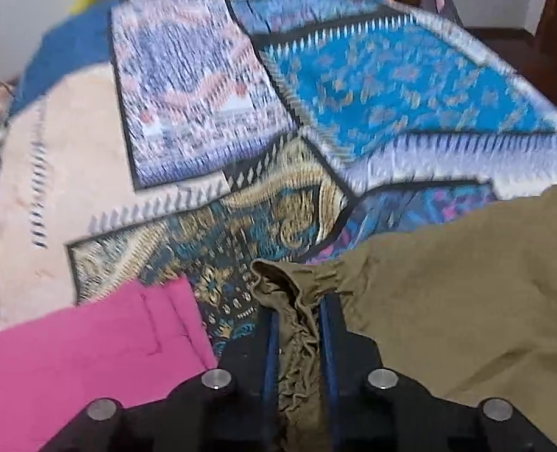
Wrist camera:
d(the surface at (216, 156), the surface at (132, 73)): 6.1 in.
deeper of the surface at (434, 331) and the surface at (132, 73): The surface at (132, 73).
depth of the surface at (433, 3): 49.2 in.
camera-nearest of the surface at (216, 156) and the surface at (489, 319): The surface at (489, 319).
